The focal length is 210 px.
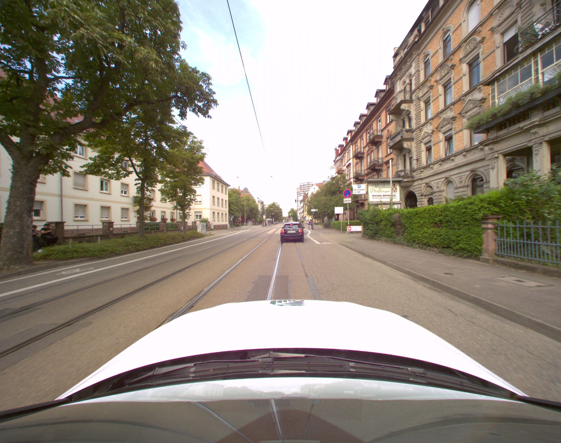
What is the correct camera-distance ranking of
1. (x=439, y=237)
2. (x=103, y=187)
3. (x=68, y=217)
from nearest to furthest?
(x=439, y=237)
(x=68, y=217)
(x=103, y=187)

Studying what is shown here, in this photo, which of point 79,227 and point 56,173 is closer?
point 56,173

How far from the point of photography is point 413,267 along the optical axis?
6486 millimetres

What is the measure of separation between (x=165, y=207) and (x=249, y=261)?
105 feet

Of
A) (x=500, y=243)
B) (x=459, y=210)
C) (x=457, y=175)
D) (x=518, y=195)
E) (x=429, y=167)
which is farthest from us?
(x=429, y=167)

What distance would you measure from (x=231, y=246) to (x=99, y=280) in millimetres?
7811

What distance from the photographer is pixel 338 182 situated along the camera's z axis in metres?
34.8

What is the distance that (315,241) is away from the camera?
15.7 m

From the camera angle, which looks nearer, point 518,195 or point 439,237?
point 518,195

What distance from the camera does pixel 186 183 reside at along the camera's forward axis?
1866cm

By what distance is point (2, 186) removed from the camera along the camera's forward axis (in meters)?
14.7

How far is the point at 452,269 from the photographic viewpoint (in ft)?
19.4

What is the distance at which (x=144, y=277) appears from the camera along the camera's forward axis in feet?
19.5

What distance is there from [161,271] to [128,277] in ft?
2.83

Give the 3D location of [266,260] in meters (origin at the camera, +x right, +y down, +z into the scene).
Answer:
(-0.69, 1.57, 8.22)

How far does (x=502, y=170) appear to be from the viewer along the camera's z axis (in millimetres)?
11887

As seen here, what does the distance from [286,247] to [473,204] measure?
8.55 metres

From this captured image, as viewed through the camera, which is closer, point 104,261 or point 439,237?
point 439,237

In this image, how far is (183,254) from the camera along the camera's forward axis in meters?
10.5

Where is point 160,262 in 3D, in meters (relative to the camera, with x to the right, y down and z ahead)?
(-4.96, 1.66, 8.43)

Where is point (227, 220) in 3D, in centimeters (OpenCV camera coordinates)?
(-1332, 1, 4882)

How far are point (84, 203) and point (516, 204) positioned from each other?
3019 centimetres

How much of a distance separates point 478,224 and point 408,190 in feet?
51.9
